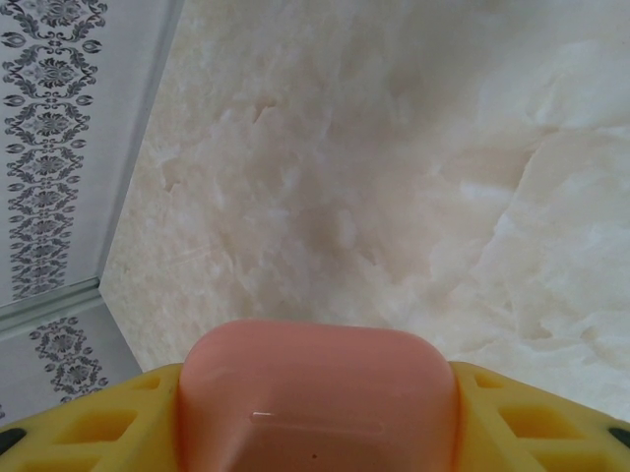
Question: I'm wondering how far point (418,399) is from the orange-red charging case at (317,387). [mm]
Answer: 20 millimetres

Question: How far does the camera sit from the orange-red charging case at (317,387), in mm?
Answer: 71 millimetres

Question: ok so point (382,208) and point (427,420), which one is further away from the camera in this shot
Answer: Point (382,208)

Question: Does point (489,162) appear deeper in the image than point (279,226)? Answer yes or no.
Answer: No

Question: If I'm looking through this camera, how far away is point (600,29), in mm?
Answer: 146 millimetres

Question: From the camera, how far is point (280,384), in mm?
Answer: 72 millimetres

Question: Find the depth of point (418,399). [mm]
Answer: 73 millimetres

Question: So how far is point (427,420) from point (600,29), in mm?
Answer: 163 millimetres

